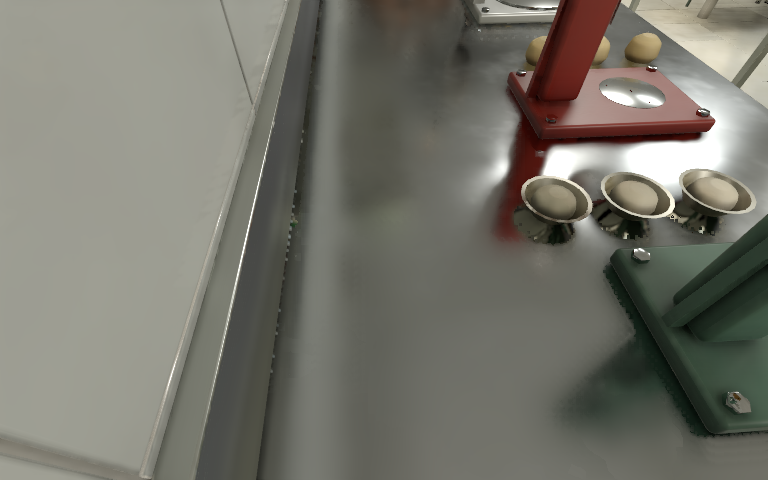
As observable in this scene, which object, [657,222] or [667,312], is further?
[657,222]

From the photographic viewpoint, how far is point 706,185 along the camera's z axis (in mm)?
398

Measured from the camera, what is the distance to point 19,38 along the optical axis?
113 millimetres

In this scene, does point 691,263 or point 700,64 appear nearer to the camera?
point 691,263

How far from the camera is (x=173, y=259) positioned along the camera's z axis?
19.4cm

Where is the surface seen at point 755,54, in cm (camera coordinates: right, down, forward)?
(176.1, -87.9, 173.0)

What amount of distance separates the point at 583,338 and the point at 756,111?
1.707 feet

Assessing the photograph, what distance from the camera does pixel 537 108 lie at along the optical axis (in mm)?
509

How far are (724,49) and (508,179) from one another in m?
3.253

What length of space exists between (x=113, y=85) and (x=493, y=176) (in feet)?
1.260

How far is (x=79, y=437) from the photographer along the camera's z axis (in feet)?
0.417

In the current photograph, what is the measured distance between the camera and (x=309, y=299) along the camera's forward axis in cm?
33.7

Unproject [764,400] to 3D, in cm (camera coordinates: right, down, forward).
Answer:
(27.1, 11.4, 26.0)

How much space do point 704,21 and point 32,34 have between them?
409.1 cm

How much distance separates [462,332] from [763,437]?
22.1cm

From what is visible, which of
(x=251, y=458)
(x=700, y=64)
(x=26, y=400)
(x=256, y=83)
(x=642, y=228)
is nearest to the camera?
(x=26, y=400)

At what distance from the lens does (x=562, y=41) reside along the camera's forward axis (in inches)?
17.88

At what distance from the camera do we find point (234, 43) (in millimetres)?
309

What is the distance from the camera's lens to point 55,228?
0.122 m

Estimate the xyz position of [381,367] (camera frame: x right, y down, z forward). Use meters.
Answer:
(-0.002, 0.103, 0.296)

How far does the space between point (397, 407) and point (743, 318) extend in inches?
9.87

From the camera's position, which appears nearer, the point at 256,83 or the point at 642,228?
the point at 256,83

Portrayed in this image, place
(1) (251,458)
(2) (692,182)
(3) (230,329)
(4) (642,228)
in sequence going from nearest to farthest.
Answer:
(3) (230,329) < (1) (251,458) < (4) (642,228) < (2) (692,182)
